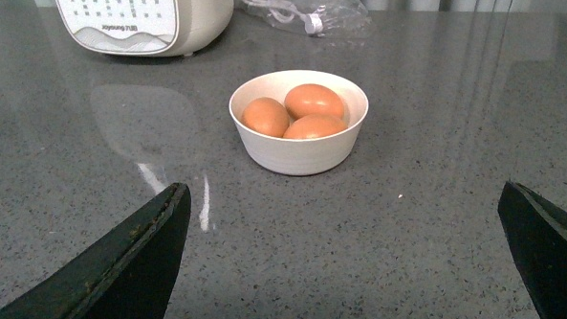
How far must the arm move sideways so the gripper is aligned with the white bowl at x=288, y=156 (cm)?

2.3 cm to the left to line up with the white bowl at x=288, y=156.

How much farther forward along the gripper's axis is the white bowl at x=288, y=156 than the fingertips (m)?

Approx. 0.159 m.

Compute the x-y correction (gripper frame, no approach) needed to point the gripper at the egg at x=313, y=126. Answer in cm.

To line the gripper up with the egg at x=313, y=126 in its own frame, it should move 0.4 cm to the left and 9.4 cm down.

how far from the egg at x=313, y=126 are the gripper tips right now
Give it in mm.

Estimated at 201 mm.

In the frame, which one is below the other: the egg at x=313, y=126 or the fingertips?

In the frame, the fingertips are below the egg at x=313, y=126.

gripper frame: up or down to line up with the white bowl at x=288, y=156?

In the gripper's own frame, pointing straight at the white bowl at x=288, y=156 requires the gripper to move down.

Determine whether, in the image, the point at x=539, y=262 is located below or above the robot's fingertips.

The point at x=539, y=262 appears below the robot's fingertips in the image.

